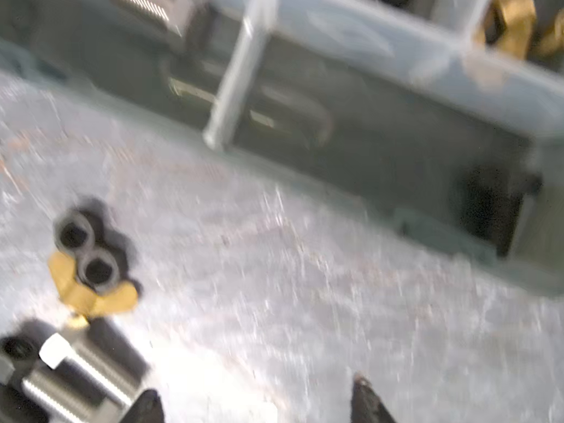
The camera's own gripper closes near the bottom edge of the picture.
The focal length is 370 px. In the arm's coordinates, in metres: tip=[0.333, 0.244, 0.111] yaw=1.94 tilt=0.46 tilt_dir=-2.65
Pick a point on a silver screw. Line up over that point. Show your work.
Silver screw: at (179, 13)
Where the gripper would land: (267, 305)
Error right in the image ≈ -0.041 m
Error up in the image ≈ 0.130 m
Image right, in the arm's axes = (cos(yaw), sin(yaw)) = (cos(1.94), sin(1.94)) = (-0.361, 0.933)
Image up, in the arm's axes = (-sin(yaw), cos(yaw)) = (-0.933, -0.361)
Move = error right × image right + error up × image up = -0.041 × (-0.361, 0.933) + 0.130 × (-0.933, -0.361) = (-0.106, -0.085) m
Goal = tip + move = (0.333, 0.244) + (-0.106, -0.085) = (0.227, 0.159) m
Length of the move = √((-0.106)² + (-0.085)²) = 0.136 m
Lined up before the move (within 0.02 m)? 0.136 ≥ 0.02, so no
